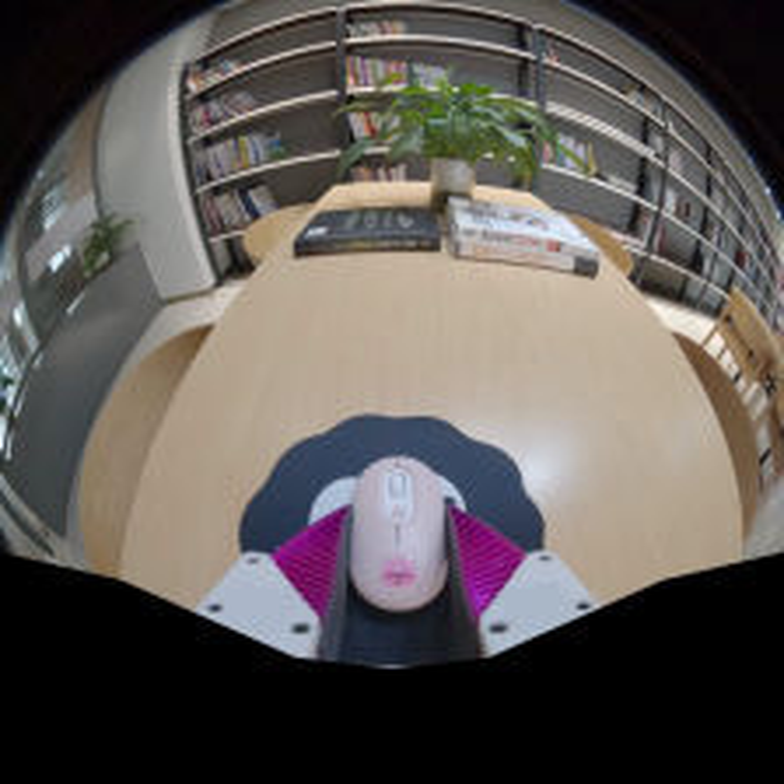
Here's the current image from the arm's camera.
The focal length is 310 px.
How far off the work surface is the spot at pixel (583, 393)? It's 0.0 centimeters up.
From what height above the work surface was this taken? It's 21.3 centimeters up.
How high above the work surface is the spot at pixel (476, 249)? Its height is 1.8 centimeters.
